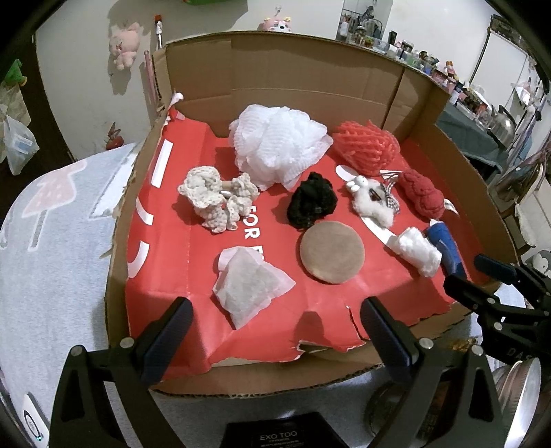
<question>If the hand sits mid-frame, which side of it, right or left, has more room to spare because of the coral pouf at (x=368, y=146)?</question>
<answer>left</answer>
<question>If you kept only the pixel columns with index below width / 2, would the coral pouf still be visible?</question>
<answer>no</answer>
